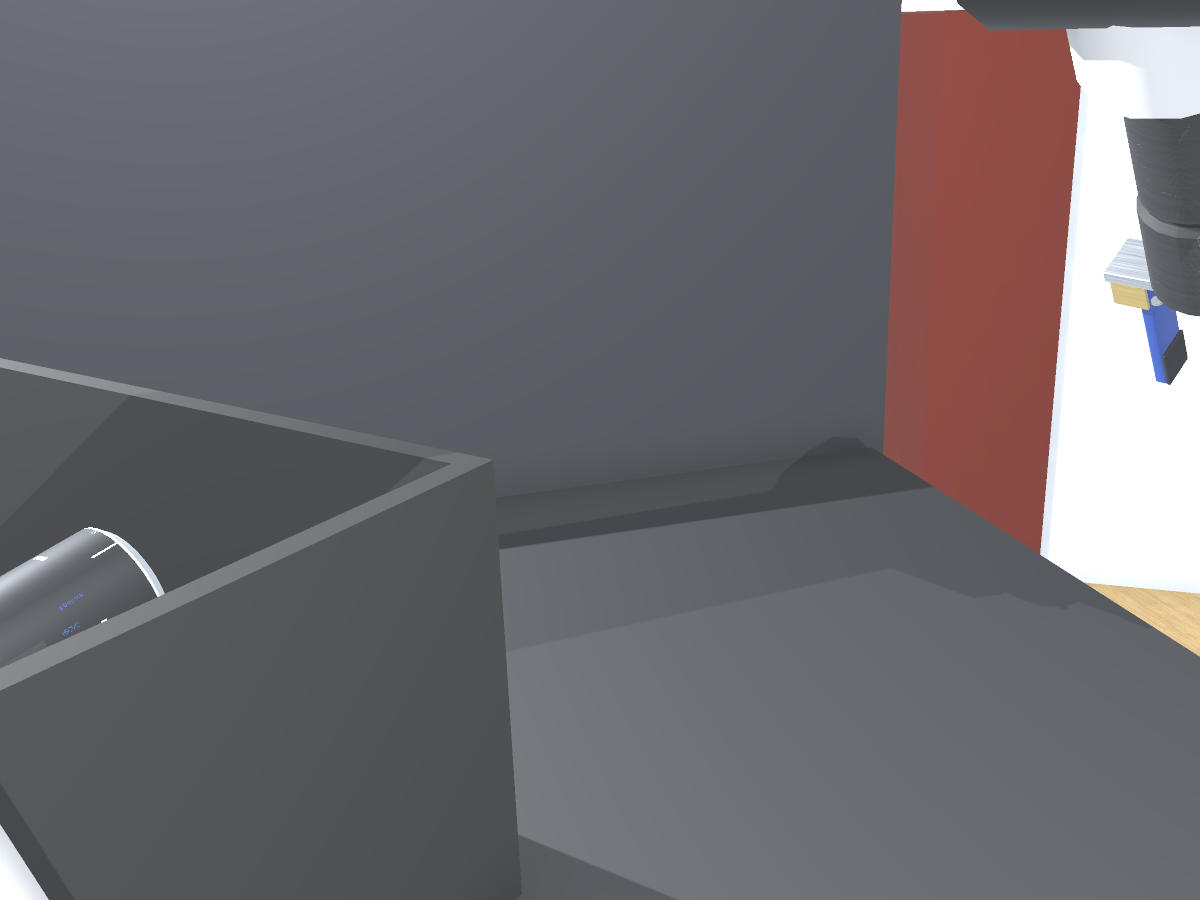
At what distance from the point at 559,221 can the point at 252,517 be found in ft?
1.64

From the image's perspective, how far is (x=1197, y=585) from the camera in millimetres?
2748

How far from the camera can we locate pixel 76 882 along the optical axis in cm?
38.7

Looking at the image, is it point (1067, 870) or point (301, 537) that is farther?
point (1067, 870)

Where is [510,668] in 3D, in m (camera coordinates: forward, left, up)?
(0.808, 0.058, -0.141)

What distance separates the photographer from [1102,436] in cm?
270.9

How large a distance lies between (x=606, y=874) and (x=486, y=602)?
0.17 meters

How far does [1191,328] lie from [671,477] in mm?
1875

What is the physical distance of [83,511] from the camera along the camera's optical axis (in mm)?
699

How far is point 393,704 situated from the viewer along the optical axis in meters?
0.50

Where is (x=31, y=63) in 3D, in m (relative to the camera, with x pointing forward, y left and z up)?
(0.896, 0.406, 0.276)

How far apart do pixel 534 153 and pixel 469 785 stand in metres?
0.60

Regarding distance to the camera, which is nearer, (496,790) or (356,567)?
(356,567)

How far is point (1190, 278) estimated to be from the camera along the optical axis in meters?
0.49

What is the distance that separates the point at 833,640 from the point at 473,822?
0.35 metres

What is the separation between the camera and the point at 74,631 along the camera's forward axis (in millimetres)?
436

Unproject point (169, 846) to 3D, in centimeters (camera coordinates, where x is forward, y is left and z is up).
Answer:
(41.5, 14.2, -13.1)

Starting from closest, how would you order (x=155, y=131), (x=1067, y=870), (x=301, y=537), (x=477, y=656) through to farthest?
1. (x=301, y=537)
2. (x=477, y=656)
3. (x=1067, y=870)
4. (x=155, y=131)

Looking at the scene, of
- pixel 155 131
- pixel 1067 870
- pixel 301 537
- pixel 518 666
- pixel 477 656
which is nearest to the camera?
pixel 301 537

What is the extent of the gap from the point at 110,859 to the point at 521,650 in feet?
1.46

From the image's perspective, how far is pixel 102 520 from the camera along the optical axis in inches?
27.19

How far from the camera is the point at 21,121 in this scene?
2.972 ft

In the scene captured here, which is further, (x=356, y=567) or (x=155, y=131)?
(x=155, y=131)
